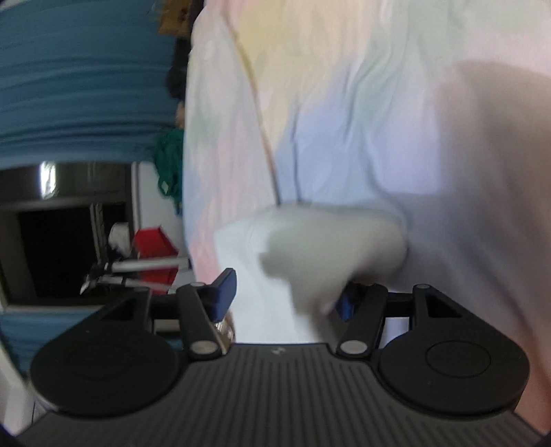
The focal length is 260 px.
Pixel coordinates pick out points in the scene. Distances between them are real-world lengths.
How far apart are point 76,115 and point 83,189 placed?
0.615 meters

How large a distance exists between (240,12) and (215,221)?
1.205 ft

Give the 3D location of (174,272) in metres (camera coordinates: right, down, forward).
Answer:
(-0.642, 0.335, 1.427)

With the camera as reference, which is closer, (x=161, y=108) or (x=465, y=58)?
(x=465, y=58)

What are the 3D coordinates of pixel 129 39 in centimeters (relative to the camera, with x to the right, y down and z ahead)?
(-104.3, -122.6, 120.5)

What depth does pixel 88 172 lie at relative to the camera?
153.5 cm

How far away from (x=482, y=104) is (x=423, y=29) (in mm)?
57

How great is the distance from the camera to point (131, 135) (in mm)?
1445

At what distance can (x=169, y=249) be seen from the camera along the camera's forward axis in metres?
1.454

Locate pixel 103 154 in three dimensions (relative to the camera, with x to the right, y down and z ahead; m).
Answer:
(-1.157, -0.409, 1.346)

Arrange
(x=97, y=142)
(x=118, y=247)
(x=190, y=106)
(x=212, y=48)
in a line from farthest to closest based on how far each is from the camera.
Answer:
(x=118, y=247)
(x=97, y=142)
(x=190, y=106)
(x=212, y=48)

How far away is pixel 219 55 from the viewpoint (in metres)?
0.382

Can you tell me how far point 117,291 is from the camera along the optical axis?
6.680 ft

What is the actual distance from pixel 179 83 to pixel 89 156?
788 millimetres

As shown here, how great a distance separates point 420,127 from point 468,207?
0.165ft

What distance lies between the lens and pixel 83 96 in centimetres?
118.6

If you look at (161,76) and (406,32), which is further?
(161,76)

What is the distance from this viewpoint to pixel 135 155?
147.8 centimetres

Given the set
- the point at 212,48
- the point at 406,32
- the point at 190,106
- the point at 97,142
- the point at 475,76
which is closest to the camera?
the point at 475,76

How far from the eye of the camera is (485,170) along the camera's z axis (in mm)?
93

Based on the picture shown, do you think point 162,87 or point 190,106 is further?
point 162,87

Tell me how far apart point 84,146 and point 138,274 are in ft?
3.036

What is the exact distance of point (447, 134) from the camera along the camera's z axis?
106mm
